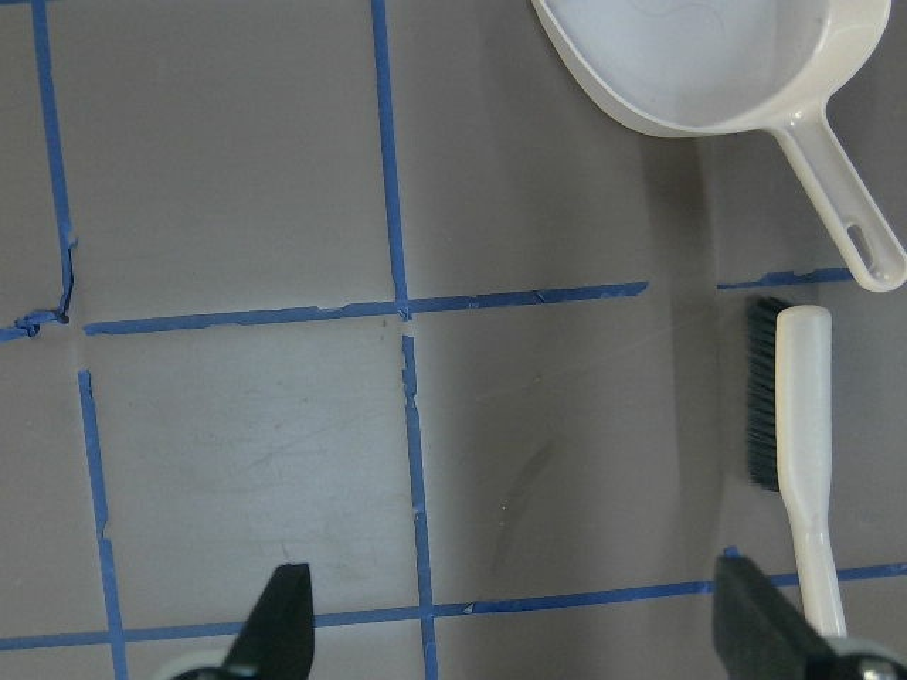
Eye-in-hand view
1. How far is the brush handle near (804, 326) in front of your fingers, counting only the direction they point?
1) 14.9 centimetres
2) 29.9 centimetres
2)
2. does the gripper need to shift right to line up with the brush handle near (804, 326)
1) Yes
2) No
1)
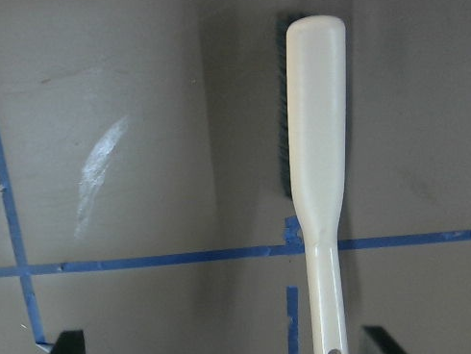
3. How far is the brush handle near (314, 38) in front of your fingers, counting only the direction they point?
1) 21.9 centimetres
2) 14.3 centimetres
2)
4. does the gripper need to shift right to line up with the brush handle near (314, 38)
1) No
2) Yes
2)
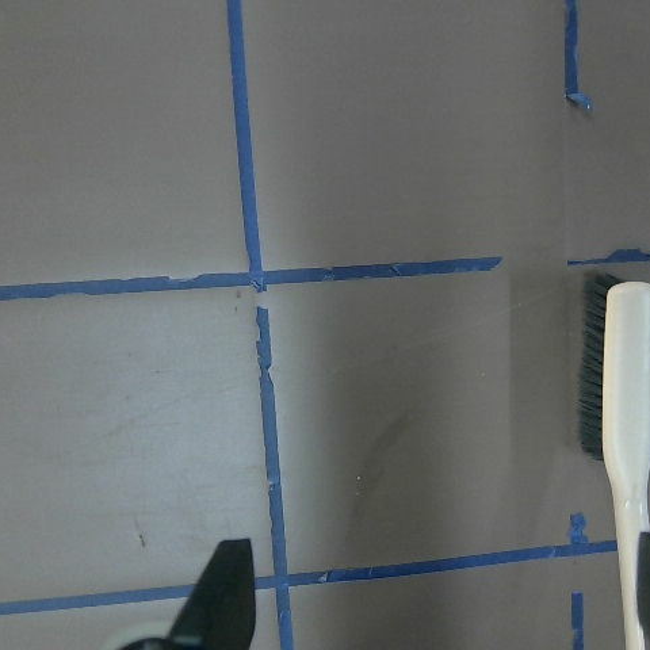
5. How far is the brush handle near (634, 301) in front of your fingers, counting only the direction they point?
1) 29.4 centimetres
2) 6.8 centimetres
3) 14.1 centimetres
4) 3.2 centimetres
1)
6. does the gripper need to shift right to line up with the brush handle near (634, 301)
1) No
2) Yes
2)
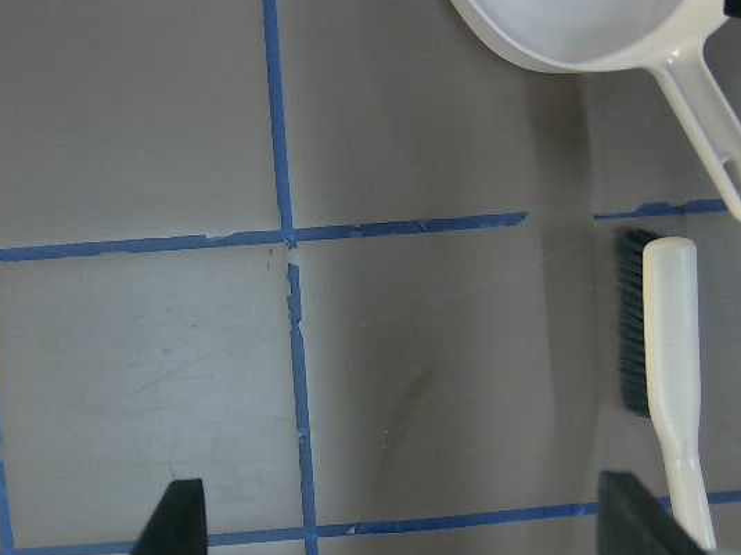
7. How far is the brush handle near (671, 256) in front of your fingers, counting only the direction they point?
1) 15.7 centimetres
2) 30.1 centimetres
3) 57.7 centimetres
2)
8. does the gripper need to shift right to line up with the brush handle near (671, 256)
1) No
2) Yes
2)
